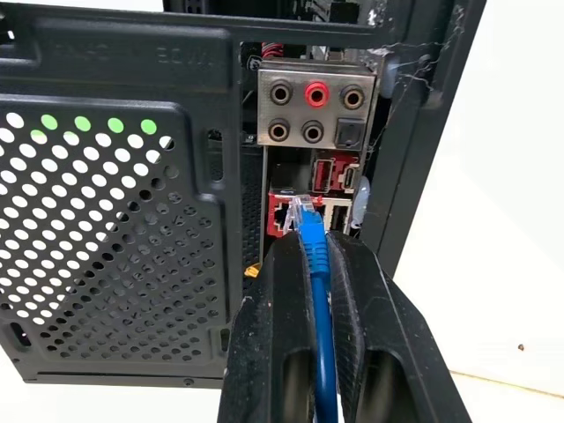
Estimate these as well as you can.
Q1. please estimate depth for pixel column 177, row 315
A1. 0.168 meters

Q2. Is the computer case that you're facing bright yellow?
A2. No, the computer case is black.

Q3. From where this photo was taken, how far away is pixel column 420, row 371?
A3. 0.057 meters

Q4. Ranking the port at column 281, row 216 and the coloured audio jacks at column 316, row 92 by distance from the camera, which comes out farther?
A4. the port

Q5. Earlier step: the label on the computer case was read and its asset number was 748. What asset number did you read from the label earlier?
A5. 748

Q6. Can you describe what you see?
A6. A black gripper holds a blue cable in front of the connection panel of a black computer case with a perforated metal panel.

Q7. Estimate depth: pixel column 128, row 344.
A7. 0.179 meters

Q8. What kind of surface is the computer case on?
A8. A plain white surface.

